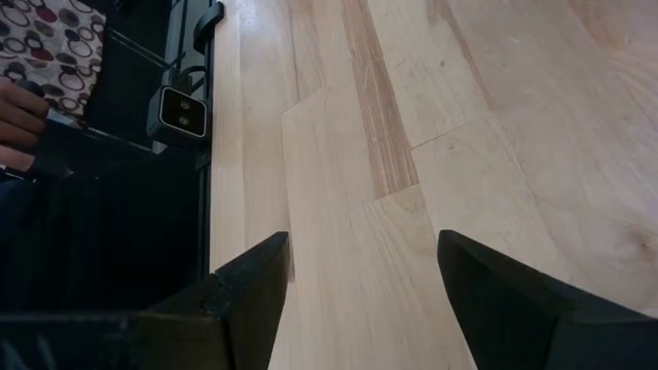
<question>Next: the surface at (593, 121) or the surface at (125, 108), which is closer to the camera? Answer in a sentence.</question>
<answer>In this photo, of the surface at (593, 121) and the surface at (125, 108), the one closer to the camera is the surface at (593, 121).</answer>
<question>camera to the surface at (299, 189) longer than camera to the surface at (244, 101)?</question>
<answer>No</answer>
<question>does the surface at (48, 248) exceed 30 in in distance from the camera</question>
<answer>No</answer>
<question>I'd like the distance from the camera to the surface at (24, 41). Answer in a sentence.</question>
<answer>The surface at (24, 41) lies at roughly 78.8 in from the camera.</answer>
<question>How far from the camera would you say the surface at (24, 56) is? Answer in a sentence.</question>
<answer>Judging by eye, the surface at (24, 56) is 77.6 in from the camera.</answer>
